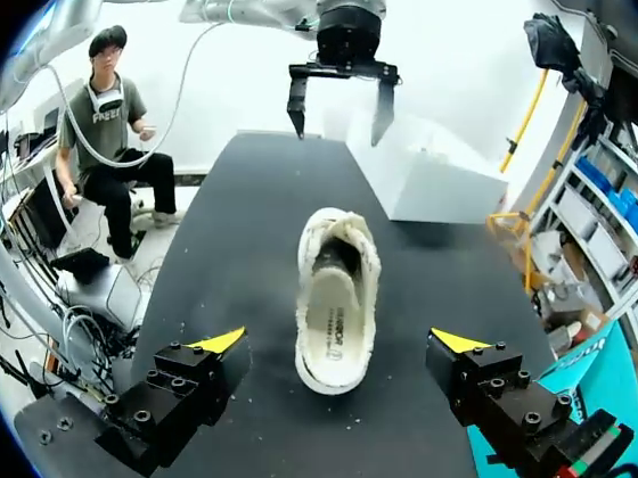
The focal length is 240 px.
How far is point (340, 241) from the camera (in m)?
0.291
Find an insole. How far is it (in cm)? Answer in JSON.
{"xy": [333, 357], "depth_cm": 22.5}
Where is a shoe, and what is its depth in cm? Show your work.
Location: (337, 258)
Endpoints: (297, 300), (375, 302)
Size in the image = sqrt((375 - 297)^2 + (302 - 300)^2) = 78 px
Real size ≈ 7.8 cm
Depth = focal length * real size / size in the image = 240 * 7.8 / 78 = 24.0 cm
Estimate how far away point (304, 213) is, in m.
0.423
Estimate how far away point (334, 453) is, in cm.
17.7
